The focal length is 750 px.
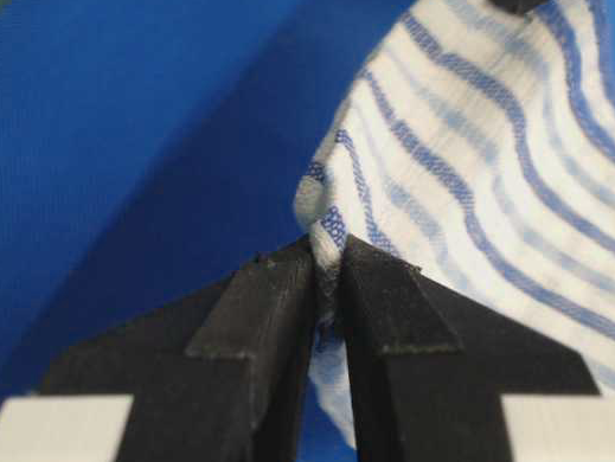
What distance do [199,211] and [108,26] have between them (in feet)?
0.257

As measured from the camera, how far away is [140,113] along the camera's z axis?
0.808 feet

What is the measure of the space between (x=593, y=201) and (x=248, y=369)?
0.183m

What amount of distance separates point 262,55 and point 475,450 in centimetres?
20.6

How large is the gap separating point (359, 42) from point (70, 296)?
0.128 metres

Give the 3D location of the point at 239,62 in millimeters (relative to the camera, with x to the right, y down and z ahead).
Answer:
(-23, -57, 256)

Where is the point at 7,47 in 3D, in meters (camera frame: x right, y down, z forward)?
(-0.101, -0.062, 0.255)

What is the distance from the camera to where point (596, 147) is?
0.242 meters

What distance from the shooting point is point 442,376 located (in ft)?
0.278

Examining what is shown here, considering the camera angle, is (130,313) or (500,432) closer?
(500,432)

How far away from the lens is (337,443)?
209 mm

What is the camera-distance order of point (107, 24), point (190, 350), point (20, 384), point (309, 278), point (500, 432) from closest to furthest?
1. point (500, 432)
2. point (190, 350)
3. point (309, 278)
4. point (20, 384)
5. point (107, 24)

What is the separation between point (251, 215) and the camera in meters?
0.234

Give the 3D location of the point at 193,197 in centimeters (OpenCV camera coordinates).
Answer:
(-3.5, -1.1, 23.5)

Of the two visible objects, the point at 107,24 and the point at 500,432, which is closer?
the point at 500,432

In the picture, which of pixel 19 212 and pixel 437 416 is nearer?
pixel 437 416

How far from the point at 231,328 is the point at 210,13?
0.190 metres

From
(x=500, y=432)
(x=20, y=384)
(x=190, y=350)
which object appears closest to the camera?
(x=500, y=432)

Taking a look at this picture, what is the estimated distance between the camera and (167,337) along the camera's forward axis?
98 mm

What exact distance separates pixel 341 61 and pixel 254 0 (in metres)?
0.040

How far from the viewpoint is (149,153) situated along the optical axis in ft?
0.789

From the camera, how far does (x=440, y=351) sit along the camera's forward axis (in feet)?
0.303

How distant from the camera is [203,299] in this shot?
0.381ft
